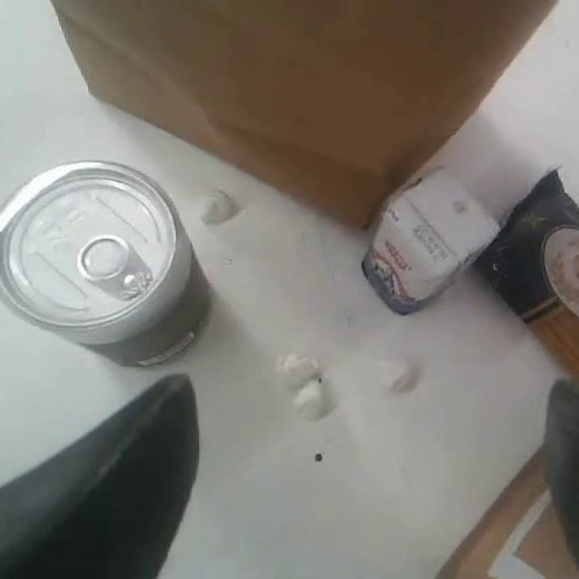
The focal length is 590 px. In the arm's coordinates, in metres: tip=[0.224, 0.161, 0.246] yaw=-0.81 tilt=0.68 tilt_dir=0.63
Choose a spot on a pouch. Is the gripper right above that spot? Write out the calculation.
Pouch: at (518, 543)
Going straight down, the gripper lands at: (315, 445)
Error right in the picture ≈ 0.099 m
Error up in the picture ≈ -0.044 m
Picture right, in the arm's axes = (cos(yaw), sin(yaw)) = (cos(-0.81), sin(-0.81)) = (0.689, -0.724)
Picture up, in the arm's axes = (-sin(yaw), cos(yaw)) = (0.724, 0.689)
Move = error right × picture right + error up × picture up = 0.099 × (0.689, -0.724) + (-0.044) × (0.724, 0.689) = (0.036, -0.102) m
Goal = tip + move = (0.224, 0.161) + (0.036, -0.102) = (0.260, 0.059) m
Length of the move = √(0.036² + (-0.102)²) = 0.108 m
Lined up (within 0.02 m)? 0.108 ≥ 0.02, so no
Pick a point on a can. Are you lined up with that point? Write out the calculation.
Can: at (94, 259)
Going straight down, the gripper lands at: (315, 445)
Error right in the picture ≈ -0.098 m
Error up in the picture ≈ 0.068 m
Picture right, in the arm's axes = (cos(yaw), sin(yaw)) = (cos(-0.81), sin(-0.81)) = (0.689, -0.724)
Picture up, in the arm's axes = (-sin(yaw), cos(yaw)) = (0.724, 0.689)
Move = error right × picture right + error up × picture up = -0.098 × (0.689, -0.724) + 0.068 × (0.724, 0.689) = (-0.018, 0.118) m
Goal = tip + move = (0.224, 0.161) + (-0.018, 0.118) = (0.206, 0.279) m
Length of the move = √((-0.018)² + 0.118²) = 0.119 m
Lined up (within 0.02 m)? 0.119 ≥ 0.02, so no
